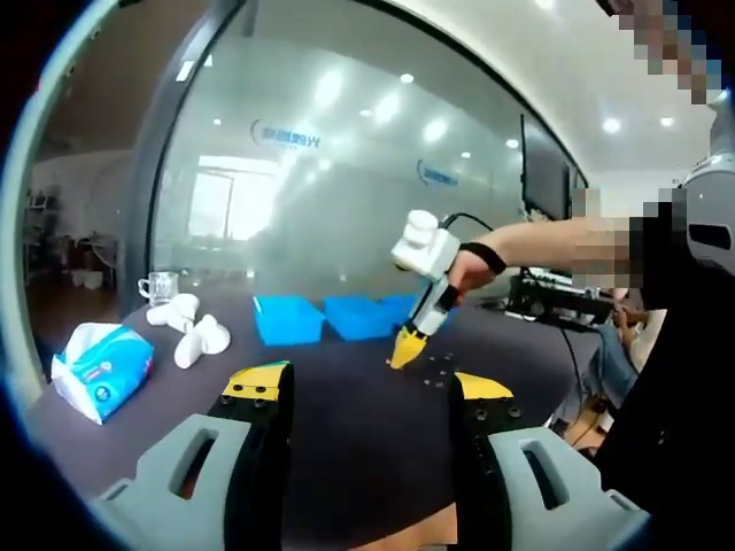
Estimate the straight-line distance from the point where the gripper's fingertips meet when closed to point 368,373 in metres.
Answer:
0.236

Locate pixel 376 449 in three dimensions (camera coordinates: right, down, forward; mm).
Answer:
(2, 172, 181)

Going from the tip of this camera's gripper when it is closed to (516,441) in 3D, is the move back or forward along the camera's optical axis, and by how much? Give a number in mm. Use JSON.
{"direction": "back", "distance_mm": 74}

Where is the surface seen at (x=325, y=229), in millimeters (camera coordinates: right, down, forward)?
(-158, -121, 777)

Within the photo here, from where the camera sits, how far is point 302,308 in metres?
0.523

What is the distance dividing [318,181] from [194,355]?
0.633 m

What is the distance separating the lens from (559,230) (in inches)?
9.29

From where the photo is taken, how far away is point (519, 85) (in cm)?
133.3

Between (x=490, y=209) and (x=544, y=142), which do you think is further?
(x=490, y=209)

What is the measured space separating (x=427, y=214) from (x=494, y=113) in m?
1.448

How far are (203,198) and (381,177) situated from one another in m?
0.614

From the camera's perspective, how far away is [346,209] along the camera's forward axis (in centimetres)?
80.3

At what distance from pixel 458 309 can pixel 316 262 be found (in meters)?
0.518

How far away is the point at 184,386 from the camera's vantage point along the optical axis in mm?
200

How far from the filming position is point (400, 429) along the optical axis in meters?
0.213

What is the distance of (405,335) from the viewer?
0.297 metres

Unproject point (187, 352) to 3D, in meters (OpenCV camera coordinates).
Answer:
(-0.251, 0.117, 0.241)

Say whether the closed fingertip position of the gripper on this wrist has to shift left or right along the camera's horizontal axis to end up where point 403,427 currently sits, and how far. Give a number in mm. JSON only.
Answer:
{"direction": "right", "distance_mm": 34}

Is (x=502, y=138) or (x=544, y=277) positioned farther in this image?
(x=502, y=138)

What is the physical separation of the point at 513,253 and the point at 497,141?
1.307m

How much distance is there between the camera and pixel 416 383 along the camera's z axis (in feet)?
1.026

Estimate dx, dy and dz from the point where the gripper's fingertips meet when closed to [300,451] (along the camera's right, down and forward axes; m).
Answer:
(-0.063, 0.115, 0.039)

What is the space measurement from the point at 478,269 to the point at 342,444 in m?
0.249

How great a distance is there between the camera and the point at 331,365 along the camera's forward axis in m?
0.348

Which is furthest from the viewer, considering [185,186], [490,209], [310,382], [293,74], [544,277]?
[490,209]

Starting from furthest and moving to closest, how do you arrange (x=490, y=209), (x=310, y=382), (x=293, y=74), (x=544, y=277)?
(x=490, y=209), (x=544, y=277), (x=293, y=74), (x=310, y=382)

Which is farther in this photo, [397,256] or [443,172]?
[443,172]
